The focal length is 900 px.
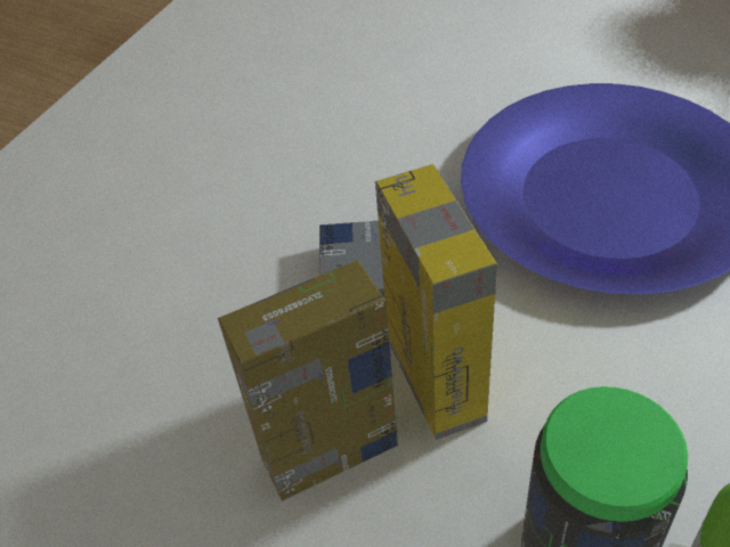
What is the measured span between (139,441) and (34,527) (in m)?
0.091

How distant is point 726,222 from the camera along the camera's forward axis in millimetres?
747

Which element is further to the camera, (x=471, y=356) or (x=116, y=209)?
(x=116, y=209)

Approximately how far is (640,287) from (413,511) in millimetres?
249

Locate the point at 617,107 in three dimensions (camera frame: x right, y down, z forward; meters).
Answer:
(0.238, -0.157, 0.847)

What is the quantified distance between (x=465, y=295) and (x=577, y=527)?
5.66 inches

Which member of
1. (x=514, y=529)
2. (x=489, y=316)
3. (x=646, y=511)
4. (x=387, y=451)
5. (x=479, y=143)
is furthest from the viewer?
(x=479, y=143)

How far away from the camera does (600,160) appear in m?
0.818

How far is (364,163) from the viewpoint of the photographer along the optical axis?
0.843m

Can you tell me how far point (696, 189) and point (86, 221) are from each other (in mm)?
546

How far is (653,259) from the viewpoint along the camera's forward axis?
0.734m

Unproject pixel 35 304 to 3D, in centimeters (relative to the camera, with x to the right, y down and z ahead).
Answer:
(-27.7, 2.6, 75.6)

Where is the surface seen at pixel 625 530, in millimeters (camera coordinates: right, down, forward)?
(136, 134, 467)

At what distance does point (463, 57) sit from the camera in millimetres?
940

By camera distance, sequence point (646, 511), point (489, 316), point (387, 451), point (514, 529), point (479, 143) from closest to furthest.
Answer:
1. point (646, 511)
2. point (489, 316)
3. point (514, 529)
4. point (387, 451)
5. point (479, 143)

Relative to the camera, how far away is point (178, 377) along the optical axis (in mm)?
697

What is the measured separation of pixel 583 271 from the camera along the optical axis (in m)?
0.720

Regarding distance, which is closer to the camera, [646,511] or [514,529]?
[646,511]

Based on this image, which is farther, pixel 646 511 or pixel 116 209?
pixel 116 209

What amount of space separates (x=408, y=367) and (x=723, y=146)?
0.368 metres

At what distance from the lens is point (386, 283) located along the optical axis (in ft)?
2.101

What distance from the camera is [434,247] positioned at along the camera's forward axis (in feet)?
1.744

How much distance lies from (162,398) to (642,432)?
36.5cm
